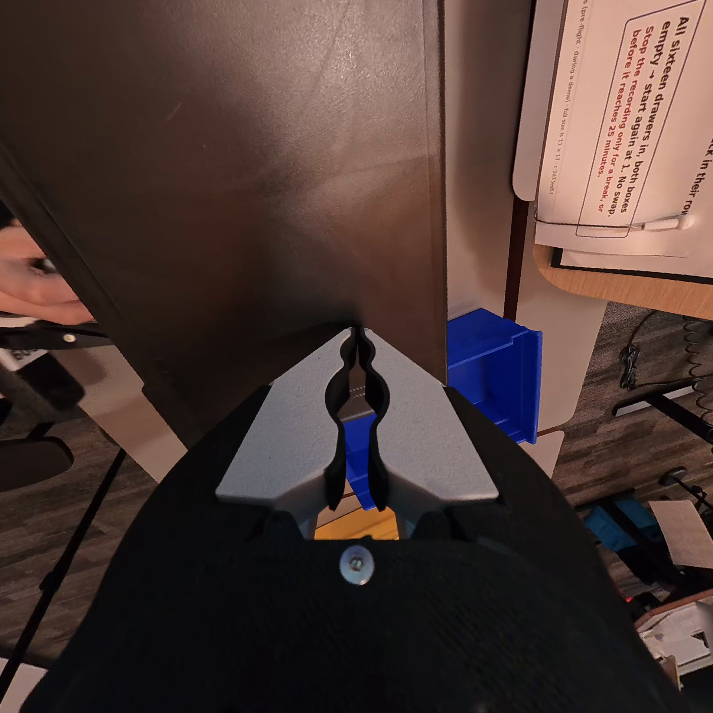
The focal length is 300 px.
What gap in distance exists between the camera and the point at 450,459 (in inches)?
2.82

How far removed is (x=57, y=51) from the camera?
8.5 cm

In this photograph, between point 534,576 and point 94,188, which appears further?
point 94,188

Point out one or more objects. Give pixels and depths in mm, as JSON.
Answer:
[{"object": "white printed sheet", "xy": [617, 127], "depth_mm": 205}]

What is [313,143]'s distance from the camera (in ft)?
0.36

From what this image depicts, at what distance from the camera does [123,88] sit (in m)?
0.09

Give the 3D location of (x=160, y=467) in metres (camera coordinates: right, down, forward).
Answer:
(-0.299, 0.170, 0.456)

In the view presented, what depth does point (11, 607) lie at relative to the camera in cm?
176.4

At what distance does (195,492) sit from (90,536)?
2.24m

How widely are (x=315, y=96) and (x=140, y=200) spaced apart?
0.235ft

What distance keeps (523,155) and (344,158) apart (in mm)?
314

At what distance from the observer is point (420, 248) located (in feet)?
0.46

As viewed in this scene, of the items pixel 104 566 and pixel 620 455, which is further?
pixel 620 455

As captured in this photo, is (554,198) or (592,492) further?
(592,492)

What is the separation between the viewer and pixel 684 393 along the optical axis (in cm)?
191.5

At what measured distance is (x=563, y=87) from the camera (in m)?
0.21

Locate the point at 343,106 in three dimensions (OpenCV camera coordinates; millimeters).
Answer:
(-5, -88, 106)

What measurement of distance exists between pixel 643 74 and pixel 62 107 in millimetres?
303
